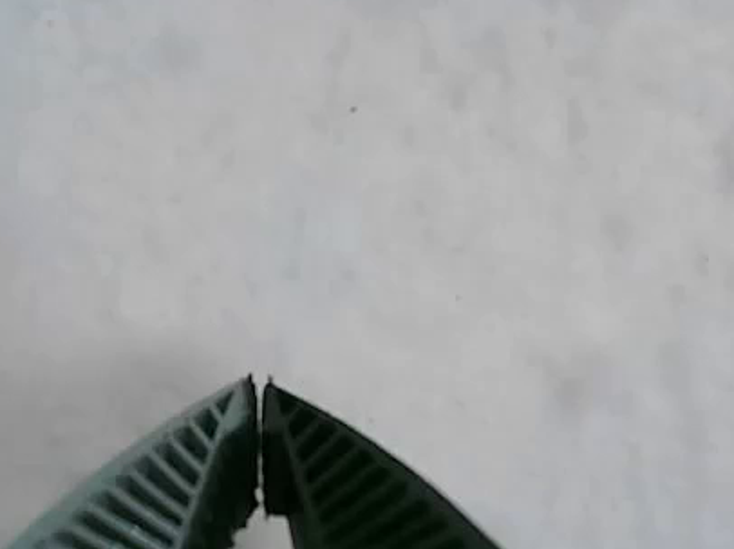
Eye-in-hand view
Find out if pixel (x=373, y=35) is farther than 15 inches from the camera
no

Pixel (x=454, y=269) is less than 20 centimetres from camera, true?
yes

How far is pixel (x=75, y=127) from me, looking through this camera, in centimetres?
15.6 centimetres

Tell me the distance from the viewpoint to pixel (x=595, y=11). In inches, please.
6.0 inches

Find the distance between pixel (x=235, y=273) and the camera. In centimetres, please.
15.1 centimetres

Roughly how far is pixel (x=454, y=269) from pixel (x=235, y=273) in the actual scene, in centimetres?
4.0 centimetres

